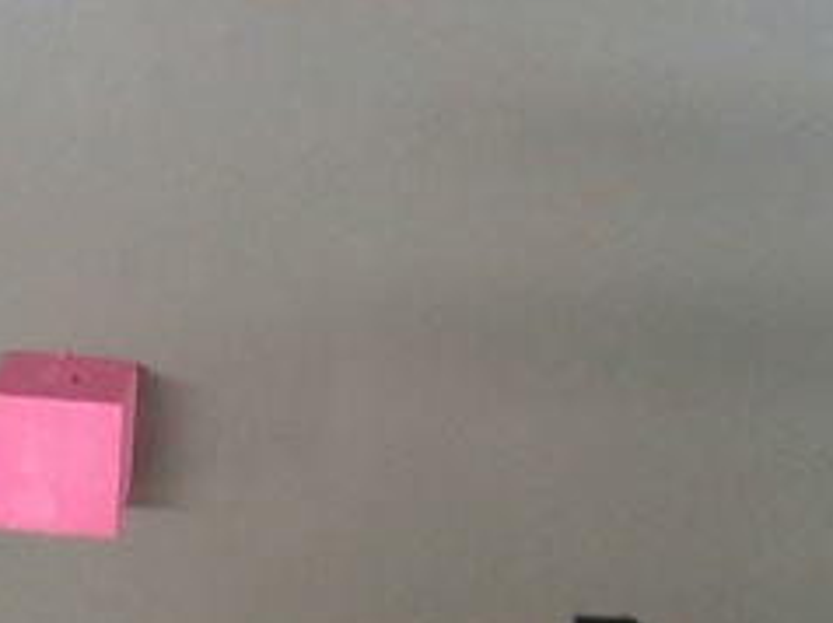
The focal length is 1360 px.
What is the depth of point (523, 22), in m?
0.592
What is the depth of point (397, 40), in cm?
59.4
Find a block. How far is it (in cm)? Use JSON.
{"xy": [54, 411], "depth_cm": 56.2}
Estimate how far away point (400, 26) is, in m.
0.593
